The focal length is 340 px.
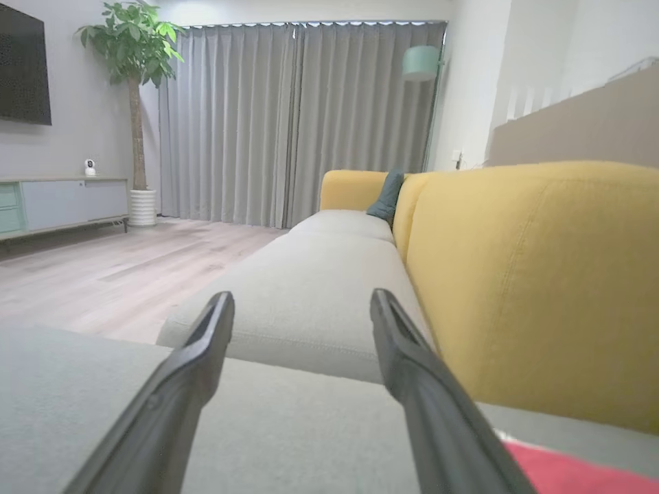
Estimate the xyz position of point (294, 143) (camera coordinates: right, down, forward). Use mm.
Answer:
(-387, -1120, 3737)

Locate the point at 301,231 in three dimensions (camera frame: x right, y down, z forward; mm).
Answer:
(-138, -74, 1639)

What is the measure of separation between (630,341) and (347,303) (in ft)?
1.477

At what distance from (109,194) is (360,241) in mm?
2360

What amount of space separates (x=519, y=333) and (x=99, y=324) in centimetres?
140.8

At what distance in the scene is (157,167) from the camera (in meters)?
3.858

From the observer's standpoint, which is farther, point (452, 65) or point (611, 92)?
point (452, 65)

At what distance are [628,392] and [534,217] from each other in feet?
0.945

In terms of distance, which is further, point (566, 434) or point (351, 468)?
point (566, 434)

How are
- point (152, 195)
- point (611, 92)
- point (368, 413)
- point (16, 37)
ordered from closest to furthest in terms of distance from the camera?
point (368, 413) < point (611, 92) < point (16, 37) < point (152, 195)

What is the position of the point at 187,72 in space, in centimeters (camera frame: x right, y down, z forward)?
(-156.1, -192.6, 372.6)

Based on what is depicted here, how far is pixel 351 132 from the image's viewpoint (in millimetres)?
3663

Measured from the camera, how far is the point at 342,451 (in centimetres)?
30.0

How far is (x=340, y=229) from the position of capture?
1.760 m

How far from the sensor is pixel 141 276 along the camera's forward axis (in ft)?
6.013

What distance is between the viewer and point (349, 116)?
3641 mm

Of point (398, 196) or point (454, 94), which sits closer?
point (398, 196)

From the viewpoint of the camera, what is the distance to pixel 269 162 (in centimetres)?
379.3

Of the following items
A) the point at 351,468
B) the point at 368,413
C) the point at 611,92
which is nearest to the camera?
the point at 351,468

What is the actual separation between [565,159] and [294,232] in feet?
3.529

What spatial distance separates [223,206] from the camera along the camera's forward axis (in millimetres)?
3934

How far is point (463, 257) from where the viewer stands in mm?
645

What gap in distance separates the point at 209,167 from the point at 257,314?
3.611 meters
